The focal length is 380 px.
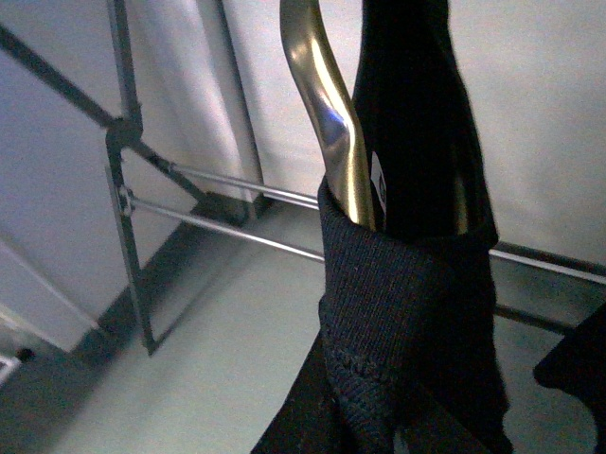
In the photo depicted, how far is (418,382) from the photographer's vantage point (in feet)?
0.219

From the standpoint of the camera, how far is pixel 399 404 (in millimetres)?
62

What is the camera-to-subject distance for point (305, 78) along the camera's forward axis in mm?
79

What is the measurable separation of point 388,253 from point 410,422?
0.090ft

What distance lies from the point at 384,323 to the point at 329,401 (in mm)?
16

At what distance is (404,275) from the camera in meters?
0.064

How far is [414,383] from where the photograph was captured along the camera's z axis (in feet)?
0.216

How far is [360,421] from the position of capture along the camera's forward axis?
0.217 feet

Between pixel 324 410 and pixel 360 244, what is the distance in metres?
0.028

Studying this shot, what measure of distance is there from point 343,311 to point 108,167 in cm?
105.8

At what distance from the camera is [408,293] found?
64mm

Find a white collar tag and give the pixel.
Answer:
(379,184)

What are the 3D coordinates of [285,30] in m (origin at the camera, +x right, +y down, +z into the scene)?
(-0.004, -0.044, 0.081)

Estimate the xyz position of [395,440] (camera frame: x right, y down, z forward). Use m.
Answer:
(0.015, 0.034, 0.060)

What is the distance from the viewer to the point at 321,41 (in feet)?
0.258
